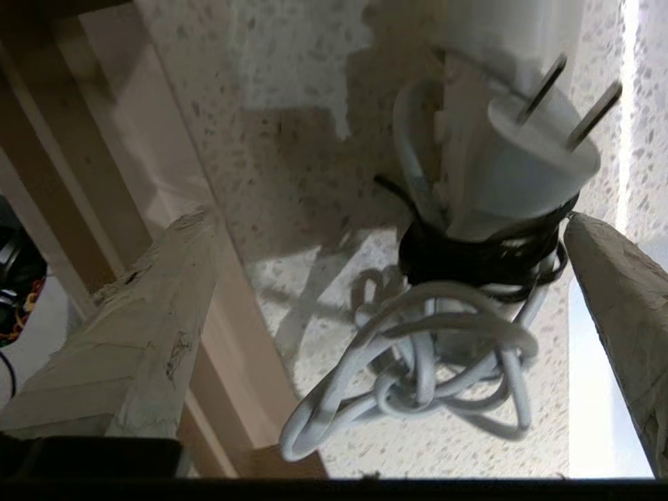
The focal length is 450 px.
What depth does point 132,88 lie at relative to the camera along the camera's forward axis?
69.4cm

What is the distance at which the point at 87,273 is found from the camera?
62.7cm

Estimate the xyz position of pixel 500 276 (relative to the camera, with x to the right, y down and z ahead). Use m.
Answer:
(0.052, 0.008, 0.139)

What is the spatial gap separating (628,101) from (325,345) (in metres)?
0.16

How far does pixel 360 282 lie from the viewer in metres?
0.19

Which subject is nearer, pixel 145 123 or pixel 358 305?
pixel 358 305

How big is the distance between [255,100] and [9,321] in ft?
3.09

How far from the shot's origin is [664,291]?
0.293 ft

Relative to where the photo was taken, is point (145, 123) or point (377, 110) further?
point (145, 123)

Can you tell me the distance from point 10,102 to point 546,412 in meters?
0.67

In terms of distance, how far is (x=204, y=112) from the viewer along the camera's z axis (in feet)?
0.52

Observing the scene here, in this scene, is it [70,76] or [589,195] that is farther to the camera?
[70,76]

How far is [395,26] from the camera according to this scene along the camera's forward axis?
0.494 ft

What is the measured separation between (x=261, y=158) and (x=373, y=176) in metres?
0.04

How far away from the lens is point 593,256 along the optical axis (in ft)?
0.36

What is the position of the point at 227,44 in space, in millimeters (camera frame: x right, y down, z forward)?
(-35, -67, 149)

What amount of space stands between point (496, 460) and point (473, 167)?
0.655ft

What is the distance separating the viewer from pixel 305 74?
0.15 meters

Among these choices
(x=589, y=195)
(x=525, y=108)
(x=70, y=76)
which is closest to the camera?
(x=525, y=108)

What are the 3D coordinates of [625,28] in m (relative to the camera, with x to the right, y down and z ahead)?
(0.105, -0.080, 0.156)

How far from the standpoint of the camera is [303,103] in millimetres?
159

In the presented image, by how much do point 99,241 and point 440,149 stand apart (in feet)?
2.10

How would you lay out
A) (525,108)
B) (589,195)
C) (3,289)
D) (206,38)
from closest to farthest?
1. (525,108)
2. (206,38)
3. (589,195)
4. (3,289)
